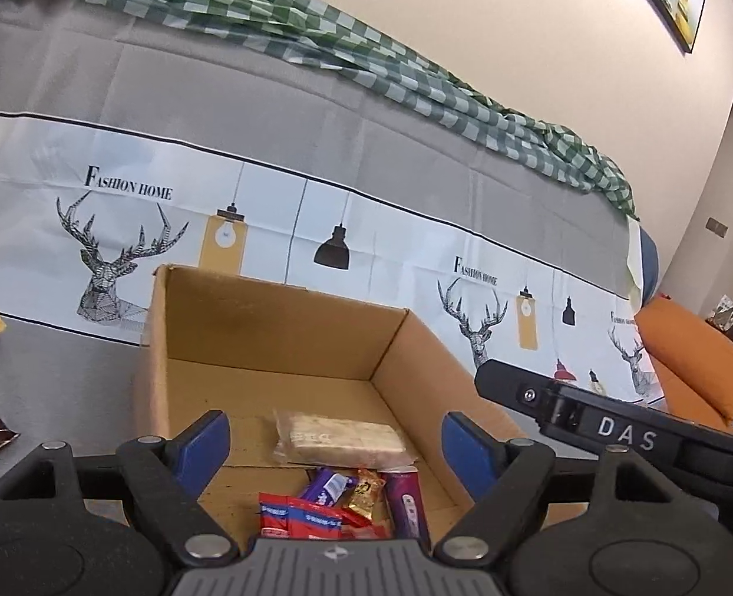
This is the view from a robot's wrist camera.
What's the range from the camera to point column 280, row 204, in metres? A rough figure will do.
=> Its depth is about 0.63m.
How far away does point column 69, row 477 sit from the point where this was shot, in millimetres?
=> 68mm or so.
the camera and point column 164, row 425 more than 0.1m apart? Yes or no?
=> Yes.
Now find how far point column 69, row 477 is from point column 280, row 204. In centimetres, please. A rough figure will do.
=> They're about 59cm apart.
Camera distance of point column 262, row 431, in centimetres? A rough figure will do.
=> Close to 38cm.
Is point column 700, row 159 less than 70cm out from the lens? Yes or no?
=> No.
